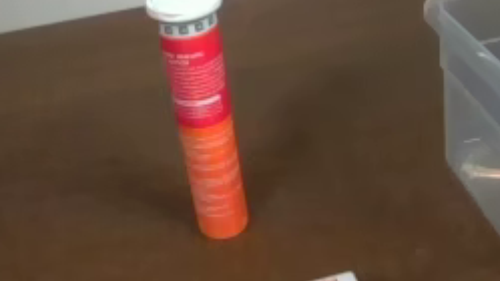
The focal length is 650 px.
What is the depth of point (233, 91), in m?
0.48
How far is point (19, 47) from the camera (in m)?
0.60
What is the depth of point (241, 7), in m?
0.60
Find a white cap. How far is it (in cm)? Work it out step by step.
Location: (185, 1)
Endpoints: (147, 2), (219, 2)
Apparent size = 219 - 147 = 72 px
Actual size ~ 3.2 cm
Distance = focal length * actual size / apparent size = 650 * 3.2 / 72 = 28.9 cm
